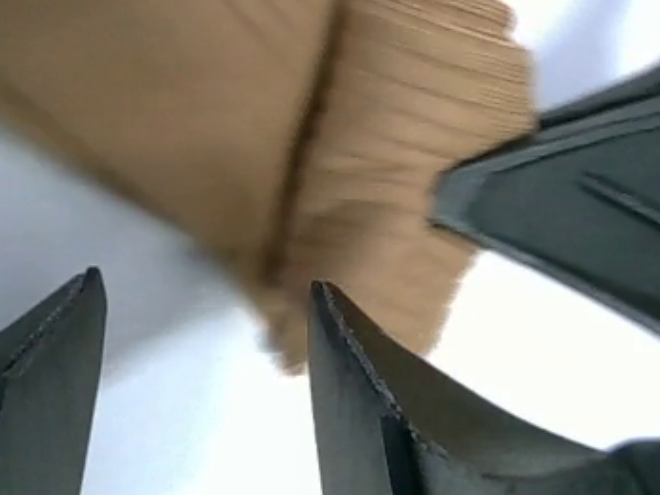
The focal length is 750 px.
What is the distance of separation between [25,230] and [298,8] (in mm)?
78

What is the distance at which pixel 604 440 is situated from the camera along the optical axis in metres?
0.401

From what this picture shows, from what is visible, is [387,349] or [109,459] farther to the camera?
[109,459]

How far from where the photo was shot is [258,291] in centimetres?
19.0

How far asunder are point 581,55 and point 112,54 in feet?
0.638

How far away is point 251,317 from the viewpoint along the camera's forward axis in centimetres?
19.8

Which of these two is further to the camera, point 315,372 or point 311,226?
point 311,226

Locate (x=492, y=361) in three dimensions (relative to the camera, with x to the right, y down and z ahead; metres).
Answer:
(0.061, 0.043, 0.296)

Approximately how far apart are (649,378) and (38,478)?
1.265 feet

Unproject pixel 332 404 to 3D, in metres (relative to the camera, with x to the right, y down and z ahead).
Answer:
(0.000, 0.024, 0.114)

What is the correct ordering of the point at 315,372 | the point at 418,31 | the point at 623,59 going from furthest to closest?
the point at 623,59, the point at 418,31, the point at 315,372

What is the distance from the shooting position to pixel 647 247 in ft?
0.609

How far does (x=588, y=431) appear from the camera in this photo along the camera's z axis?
383 mm

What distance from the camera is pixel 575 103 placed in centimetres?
18.9

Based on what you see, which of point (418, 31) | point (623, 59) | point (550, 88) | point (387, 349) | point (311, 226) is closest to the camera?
point (387, 349)

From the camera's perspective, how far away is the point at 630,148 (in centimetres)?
17.6

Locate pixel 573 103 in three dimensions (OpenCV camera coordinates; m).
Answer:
(0.059, -0.036, 0.189)

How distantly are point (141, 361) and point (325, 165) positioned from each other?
0.064 m

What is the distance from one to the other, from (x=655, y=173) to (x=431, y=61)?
0.199 ft

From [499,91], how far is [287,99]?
0.047m

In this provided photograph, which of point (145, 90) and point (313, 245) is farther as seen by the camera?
point (313, 245)

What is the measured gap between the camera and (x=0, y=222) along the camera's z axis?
0.460ft

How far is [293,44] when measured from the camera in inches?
6.67
